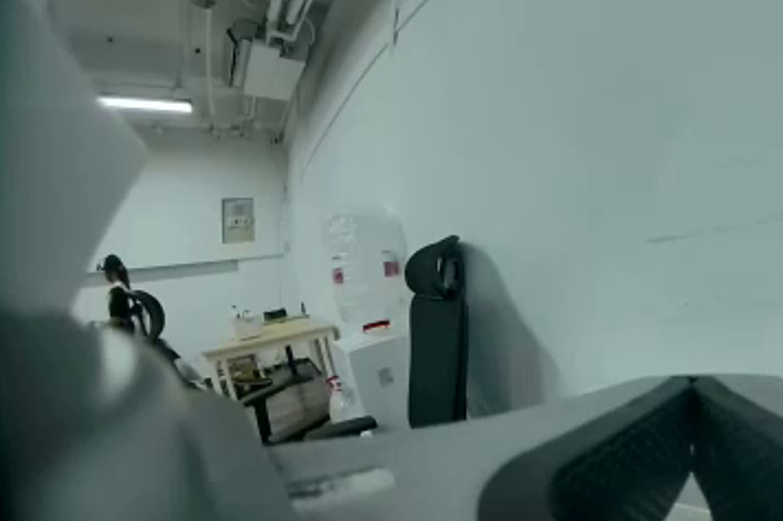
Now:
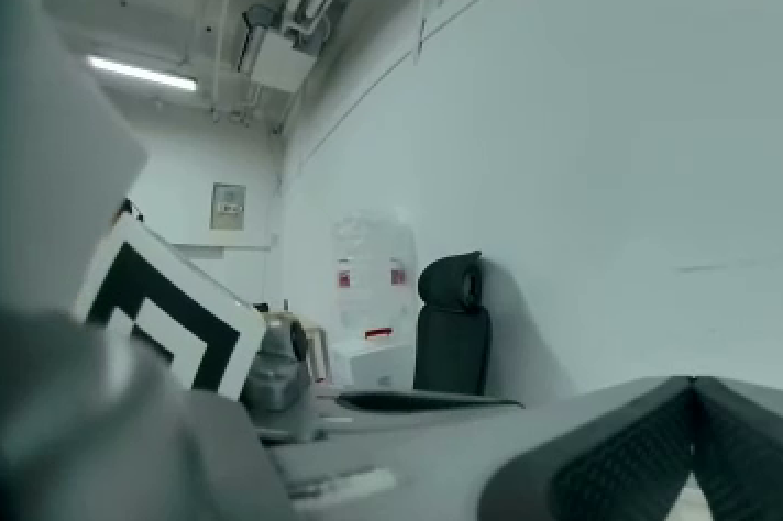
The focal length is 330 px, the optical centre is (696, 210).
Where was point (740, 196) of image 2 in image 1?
[710, 156]
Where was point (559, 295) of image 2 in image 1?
[536, 275]
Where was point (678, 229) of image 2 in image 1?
[647, 197]
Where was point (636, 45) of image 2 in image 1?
[596, 3]
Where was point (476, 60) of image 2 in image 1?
[446, 42]
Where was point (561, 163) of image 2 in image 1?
[528, 137]
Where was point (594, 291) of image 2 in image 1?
[568, 269]
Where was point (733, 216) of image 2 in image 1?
[704, 178]
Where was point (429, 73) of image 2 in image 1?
[406, 62]
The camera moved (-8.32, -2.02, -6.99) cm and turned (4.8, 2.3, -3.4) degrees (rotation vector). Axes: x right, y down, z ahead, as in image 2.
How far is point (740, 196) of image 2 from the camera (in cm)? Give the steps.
Match in image 1: (710, 156)
Lens distortion: small
Corrected for the turn = (710, 156) rotated by (-4.8, -2.3, 3.4) degrees = (699, 185)
Shift in x = 699 - 740 = -41 px
Pixels from centre = 699 - 696 = 3 px
Depth = (focal length * move right - pixels from centre * move ahead) / shift = (330 * (-8.32) - 3 * (-6.99)) / (-41) = (-2745.6 - (-20.97)) / (-41) = -2724.63 / (-41) = 66.5 cm
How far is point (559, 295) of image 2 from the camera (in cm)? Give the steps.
Match in image 1: (536, 275)
Lens distortion: too large to triangulate
Depth ~ 79.3 cm
